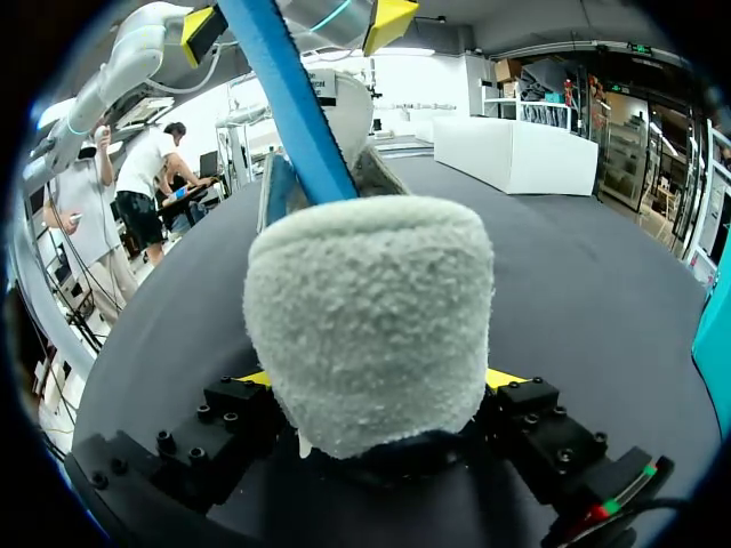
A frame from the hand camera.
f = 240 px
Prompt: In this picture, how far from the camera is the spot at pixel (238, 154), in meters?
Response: 1.528 m

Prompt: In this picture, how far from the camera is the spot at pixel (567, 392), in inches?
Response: 4.0 in

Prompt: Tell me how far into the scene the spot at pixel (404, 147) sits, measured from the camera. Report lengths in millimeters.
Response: 1082 mm

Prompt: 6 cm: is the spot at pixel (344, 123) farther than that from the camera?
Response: Yes

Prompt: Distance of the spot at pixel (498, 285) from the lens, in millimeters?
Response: 188 mm

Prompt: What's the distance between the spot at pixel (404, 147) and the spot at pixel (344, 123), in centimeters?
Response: 113.4 cm

